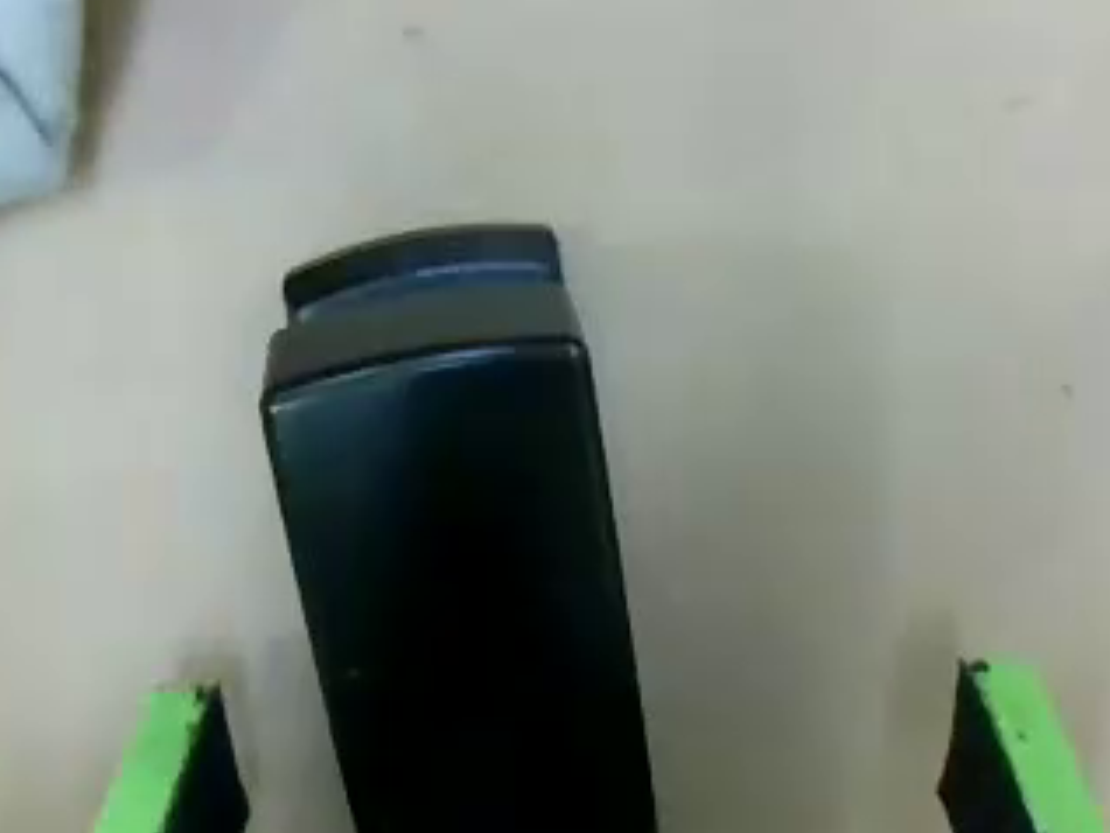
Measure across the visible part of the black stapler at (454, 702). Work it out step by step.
Real span ~ 2.8 cm
Endpoints: (331, 722), (636, 674)
Span in pixels = sqrt((636 - 331)**2 + (722 - 674)**2) = 309 px
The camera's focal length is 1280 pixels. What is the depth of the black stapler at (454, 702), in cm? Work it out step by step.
Distance from the camera = focal length * real span / span in pixels = 1280 * 2.8 / 309 = 11.6 cm
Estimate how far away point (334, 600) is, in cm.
10.9
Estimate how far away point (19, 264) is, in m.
0.149
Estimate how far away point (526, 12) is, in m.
0.149
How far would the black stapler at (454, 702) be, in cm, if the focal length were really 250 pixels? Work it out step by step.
Distance from the camera = focal length * real span / span in pixels = 250 * 2.8 / 309 = 2.3 cm
